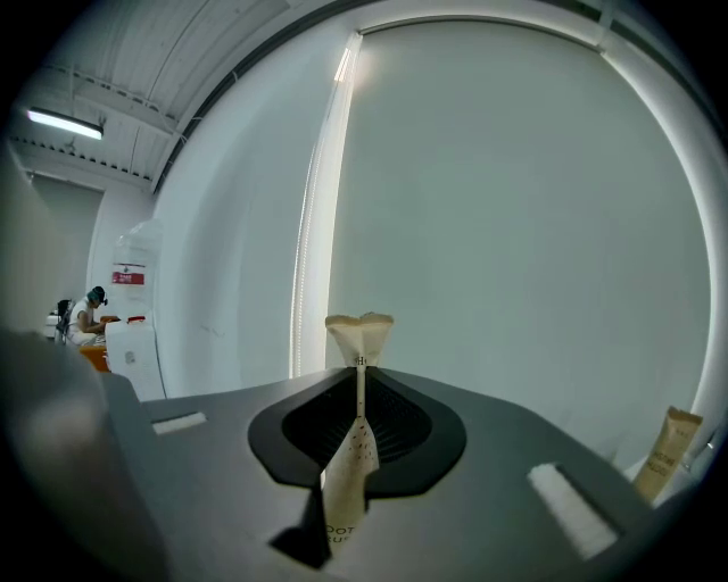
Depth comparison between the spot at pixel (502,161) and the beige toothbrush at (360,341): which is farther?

spot at pixel (502,161)

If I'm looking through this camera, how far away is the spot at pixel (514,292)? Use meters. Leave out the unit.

0.214

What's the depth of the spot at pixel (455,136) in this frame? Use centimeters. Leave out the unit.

25.5

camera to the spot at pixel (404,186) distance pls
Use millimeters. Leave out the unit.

286

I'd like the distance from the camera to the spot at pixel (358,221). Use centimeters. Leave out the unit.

31.2

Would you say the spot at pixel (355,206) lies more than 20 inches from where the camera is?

no

